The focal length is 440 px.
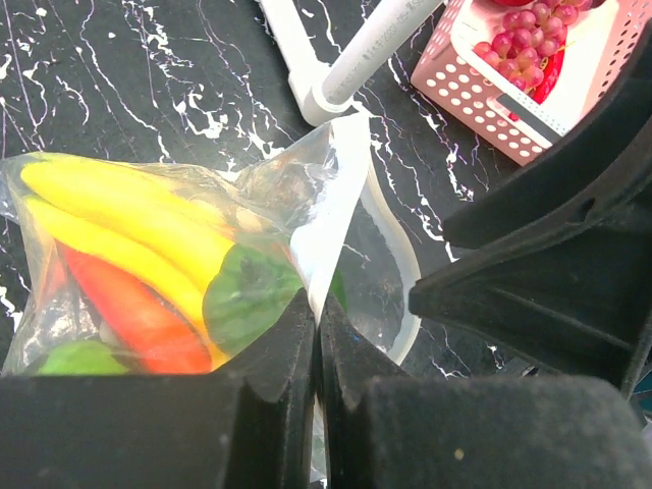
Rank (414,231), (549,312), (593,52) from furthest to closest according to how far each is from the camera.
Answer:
1. (593,52)
2. (414,231)
3. (549,312)

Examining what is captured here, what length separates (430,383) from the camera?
0.109 feet

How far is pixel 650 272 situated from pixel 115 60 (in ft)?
1.194

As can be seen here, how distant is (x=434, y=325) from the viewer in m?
0.403

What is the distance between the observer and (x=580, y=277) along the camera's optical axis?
0.457 feet

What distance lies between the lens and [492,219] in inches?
8.10

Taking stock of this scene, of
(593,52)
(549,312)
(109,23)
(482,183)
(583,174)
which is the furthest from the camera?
(593,52)

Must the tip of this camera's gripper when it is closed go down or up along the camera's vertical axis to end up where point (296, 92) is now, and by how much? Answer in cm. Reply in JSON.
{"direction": "up", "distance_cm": 14.5}

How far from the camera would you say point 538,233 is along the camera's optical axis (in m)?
0.138

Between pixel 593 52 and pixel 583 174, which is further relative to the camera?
pixel 593 52

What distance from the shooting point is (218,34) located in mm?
366

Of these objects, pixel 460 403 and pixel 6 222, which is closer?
pixel 460 403

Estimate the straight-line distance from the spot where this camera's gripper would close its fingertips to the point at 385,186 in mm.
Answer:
270

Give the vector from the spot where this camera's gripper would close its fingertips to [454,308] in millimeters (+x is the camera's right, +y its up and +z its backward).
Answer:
(53, -5, -21)

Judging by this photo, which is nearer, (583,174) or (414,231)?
(583,174)

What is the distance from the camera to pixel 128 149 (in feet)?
1.094

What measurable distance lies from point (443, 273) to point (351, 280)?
21.7 centimetres

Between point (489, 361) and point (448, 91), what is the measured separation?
254 millimetres

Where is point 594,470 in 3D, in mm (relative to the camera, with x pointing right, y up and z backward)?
(18, -15, -29)

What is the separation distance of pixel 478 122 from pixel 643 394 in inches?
12.65

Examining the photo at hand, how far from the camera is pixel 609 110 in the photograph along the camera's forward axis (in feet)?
0.532

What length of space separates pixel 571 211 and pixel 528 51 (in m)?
0.357

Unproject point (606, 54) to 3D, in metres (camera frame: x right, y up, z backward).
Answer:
(0.317, 0.214, -0.495)

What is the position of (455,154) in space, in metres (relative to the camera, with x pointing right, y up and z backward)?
(0.127, 0.088, -0.432)

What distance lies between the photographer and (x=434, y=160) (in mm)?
422

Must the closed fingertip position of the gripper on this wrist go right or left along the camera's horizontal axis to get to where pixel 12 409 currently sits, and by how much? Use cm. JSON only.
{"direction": "left", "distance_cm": 2.0}

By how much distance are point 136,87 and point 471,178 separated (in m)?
0.311
